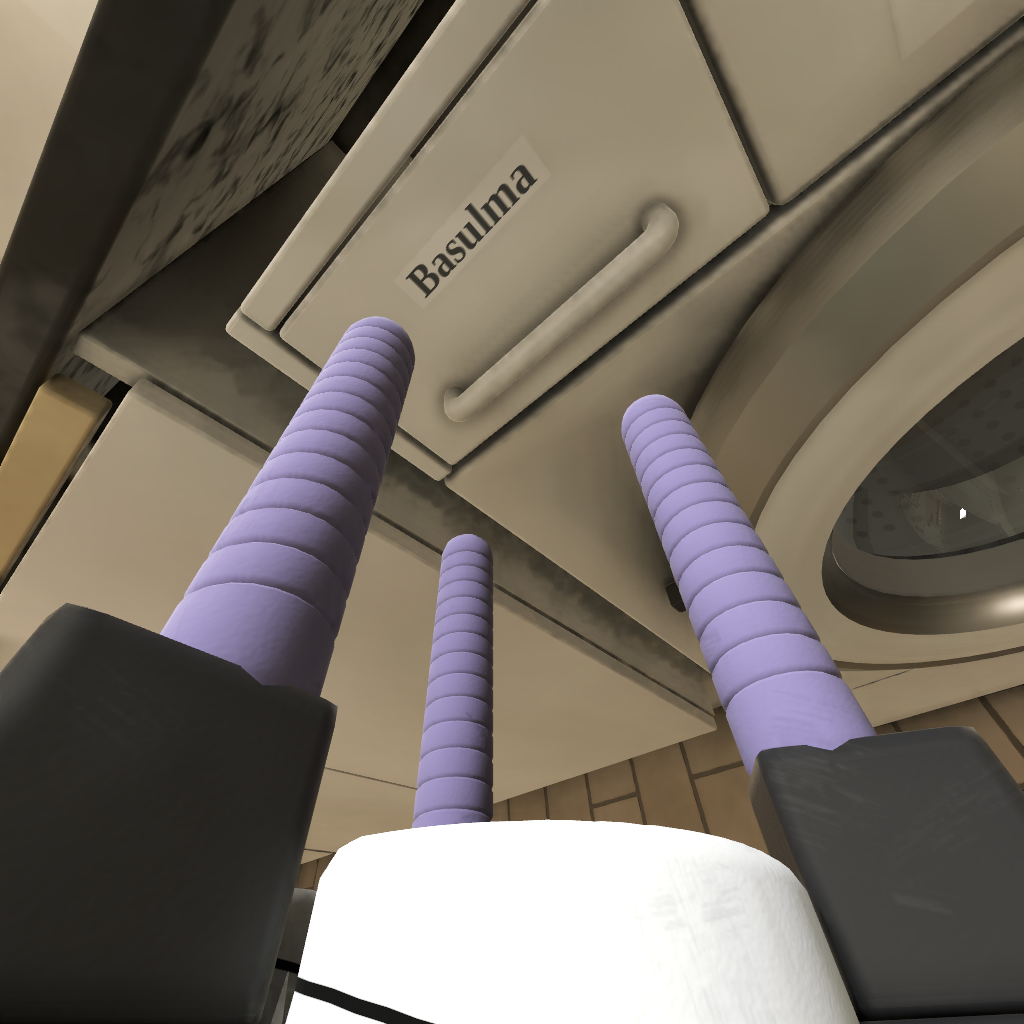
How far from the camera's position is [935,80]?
0.174 metres

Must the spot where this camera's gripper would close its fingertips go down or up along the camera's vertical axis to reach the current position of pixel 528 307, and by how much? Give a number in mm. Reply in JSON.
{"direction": "up", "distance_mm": 74}

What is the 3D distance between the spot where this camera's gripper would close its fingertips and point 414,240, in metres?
0.116

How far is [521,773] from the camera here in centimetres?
71.4

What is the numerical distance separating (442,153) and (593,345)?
0.102m

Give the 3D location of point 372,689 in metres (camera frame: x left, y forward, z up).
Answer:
(0.144, 0.496, -0.183)

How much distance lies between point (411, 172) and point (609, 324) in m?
0.105

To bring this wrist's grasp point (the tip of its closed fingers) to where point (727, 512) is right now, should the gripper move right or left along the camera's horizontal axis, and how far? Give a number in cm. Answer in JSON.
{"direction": "right", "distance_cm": 4.3}

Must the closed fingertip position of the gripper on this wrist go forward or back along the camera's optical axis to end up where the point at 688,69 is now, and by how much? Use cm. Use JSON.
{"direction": "forward", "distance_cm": 2.7}

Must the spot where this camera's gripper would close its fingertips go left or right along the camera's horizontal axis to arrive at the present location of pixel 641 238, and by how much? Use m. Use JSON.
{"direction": "right", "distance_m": 0.053}

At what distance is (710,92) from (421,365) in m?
0.154

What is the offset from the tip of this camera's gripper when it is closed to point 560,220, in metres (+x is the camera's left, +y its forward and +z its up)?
(-0.023, 0.058, 0.099)

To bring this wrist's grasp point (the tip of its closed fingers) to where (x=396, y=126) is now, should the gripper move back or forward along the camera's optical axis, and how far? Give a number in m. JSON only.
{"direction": "forward", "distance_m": 0.034}

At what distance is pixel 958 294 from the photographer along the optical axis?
0.609 feet

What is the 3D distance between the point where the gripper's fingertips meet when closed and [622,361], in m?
0.133

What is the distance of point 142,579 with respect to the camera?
352 mm

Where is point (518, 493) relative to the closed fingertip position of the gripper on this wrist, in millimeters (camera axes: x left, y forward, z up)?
(-7, 165, -8)

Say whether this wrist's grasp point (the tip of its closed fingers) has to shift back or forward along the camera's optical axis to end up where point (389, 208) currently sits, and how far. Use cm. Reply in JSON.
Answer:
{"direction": "forward", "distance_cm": 5.1}

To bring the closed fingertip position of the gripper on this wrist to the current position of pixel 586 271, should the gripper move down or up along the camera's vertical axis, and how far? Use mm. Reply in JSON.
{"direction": "up", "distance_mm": 86}

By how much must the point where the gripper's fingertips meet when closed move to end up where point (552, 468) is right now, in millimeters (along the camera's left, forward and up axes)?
(-28, 152, 6)
